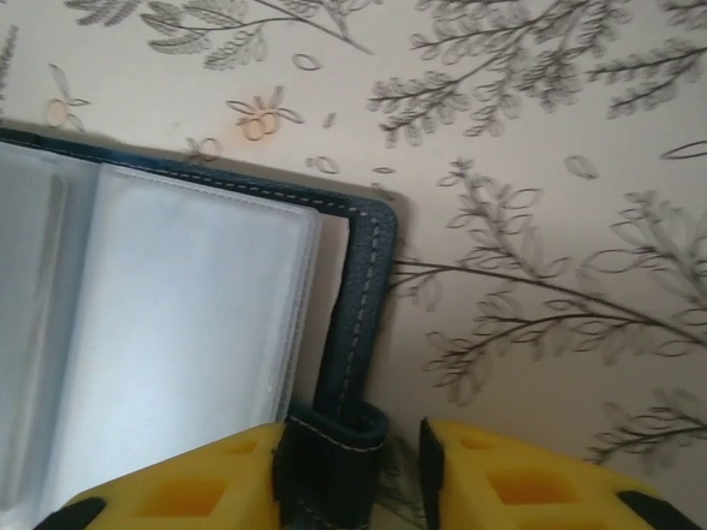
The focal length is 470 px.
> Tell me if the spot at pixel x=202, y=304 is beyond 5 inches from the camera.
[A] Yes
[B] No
B
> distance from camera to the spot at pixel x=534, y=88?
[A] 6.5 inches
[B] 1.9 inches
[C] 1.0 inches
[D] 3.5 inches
D
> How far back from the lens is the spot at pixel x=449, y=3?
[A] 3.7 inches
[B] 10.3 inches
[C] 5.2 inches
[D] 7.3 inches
A
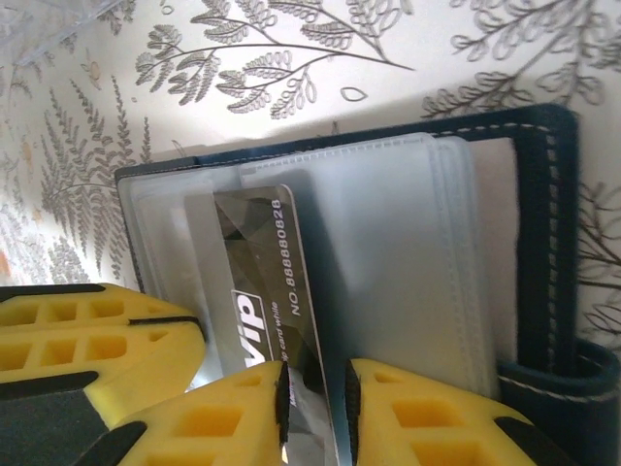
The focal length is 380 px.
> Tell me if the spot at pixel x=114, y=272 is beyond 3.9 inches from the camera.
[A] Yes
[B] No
A
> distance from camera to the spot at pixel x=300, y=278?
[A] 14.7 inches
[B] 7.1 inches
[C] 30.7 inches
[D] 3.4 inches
D
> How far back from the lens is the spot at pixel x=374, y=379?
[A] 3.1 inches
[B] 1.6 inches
A
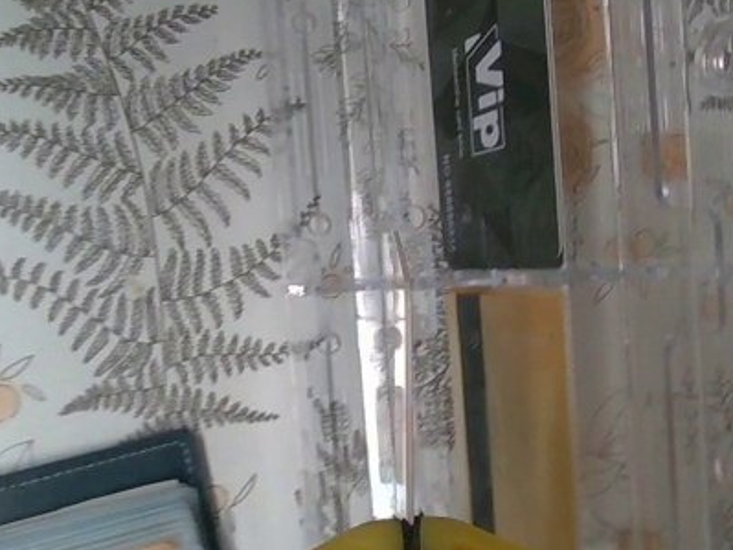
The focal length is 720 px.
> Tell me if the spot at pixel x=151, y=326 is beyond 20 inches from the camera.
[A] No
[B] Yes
A
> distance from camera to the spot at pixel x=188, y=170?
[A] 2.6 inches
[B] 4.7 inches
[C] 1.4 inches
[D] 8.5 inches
D
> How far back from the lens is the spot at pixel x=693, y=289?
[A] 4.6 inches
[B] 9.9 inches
B
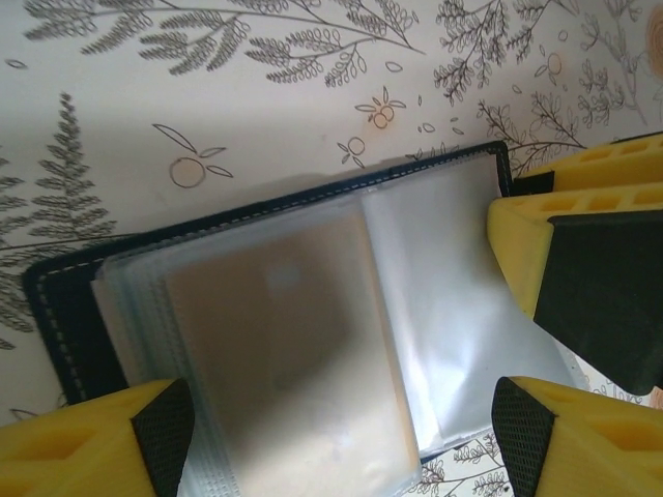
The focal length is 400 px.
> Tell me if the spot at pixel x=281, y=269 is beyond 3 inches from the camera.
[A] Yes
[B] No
A
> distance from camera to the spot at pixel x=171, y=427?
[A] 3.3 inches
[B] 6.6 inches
A
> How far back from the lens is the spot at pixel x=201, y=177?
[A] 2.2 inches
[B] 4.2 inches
B
